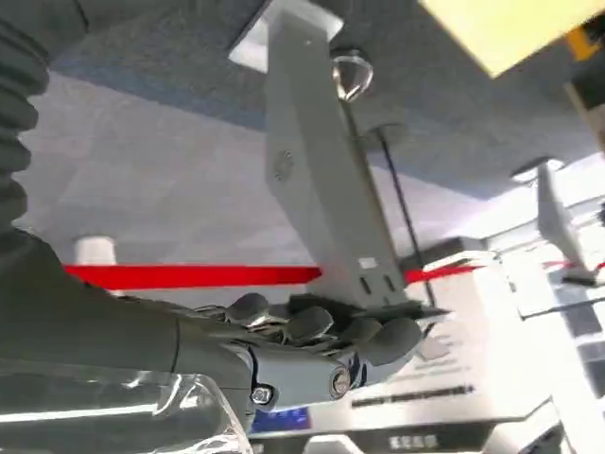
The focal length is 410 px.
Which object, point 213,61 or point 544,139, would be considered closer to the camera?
point 213,61

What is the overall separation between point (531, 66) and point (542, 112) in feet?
1.561

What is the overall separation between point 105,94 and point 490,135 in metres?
2.000

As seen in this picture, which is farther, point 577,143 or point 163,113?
point 577,143

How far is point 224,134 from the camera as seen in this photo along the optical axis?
6.000ft

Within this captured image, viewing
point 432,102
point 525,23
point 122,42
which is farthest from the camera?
point 432,102

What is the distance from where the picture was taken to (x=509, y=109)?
2.131 metres

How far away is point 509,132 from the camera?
236.6cm

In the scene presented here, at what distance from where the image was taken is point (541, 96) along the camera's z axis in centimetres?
205.6

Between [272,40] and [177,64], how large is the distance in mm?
362

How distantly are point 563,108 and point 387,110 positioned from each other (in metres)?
1.058

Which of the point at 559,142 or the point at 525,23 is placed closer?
the point at 525,23

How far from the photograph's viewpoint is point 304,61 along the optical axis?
125.6 cm

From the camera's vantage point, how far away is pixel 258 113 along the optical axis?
1.756 metres

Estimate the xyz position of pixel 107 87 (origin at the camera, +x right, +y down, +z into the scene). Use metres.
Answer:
(-0.694, -0.496, 1.443)

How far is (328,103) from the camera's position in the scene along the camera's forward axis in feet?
4.114

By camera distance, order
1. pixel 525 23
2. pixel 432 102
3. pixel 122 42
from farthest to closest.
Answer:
pixel 432 102, pixel 122 42, pixel 525 23

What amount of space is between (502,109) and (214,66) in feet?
4.929

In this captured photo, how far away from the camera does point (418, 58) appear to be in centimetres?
163.6

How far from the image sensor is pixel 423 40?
1552 millimetres

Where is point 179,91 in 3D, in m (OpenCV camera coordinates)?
(-0.466, -0.513, 1.541)

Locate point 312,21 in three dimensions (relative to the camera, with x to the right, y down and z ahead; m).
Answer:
(0.032, -0.674, 1.338)

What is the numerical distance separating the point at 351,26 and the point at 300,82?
386mm
